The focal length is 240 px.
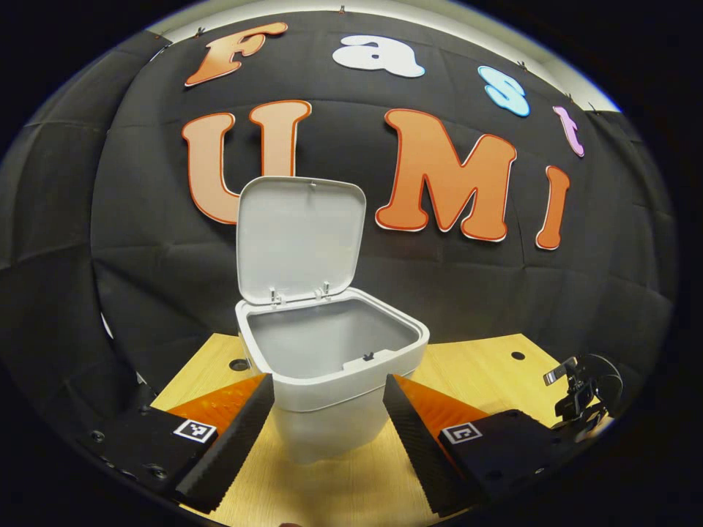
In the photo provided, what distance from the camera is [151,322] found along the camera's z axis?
0.495 meters

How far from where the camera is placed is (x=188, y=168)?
0.413m

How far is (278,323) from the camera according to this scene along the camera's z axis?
1.169 feet

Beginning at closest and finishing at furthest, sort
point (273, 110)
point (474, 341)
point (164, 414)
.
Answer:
1. point (164, 414)
2. point (273, 110)
3. point (474, 341)

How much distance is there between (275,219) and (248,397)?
265mm

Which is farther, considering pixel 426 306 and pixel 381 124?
pixel 426 306

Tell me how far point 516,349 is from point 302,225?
0.807 meters

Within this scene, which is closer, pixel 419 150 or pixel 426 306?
pixel 419 150

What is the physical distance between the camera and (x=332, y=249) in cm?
38.5

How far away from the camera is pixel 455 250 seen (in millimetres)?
539

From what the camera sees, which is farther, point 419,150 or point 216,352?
point 216,352

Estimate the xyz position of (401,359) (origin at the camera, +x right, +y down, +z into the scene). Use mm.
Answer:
(59, 121, 239)

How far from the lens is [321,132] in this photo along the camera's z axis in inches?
16.76

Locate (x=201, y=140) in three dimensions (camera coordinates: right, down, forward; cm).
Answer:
(-34.1, -33.7, 39.4)

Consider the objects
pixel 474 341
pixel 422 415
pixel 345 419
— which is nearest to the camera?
pixel 422 415

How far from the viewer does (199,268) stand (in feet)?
1.624

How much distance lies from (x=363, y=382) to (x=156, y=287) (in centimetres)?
61.0

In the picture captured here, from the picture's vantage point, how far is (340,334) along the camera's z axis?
1.442 feet

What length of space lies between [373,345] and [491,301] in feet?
1.417

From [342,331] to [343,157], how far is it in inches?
15.87

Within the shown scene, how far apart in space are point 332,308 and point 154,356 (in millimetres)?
687

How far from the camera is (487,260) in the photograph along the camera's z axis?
559mm

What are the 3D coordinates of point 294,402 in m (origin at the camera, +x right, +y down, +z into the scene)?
(-0.051, 0.149, 0.181)
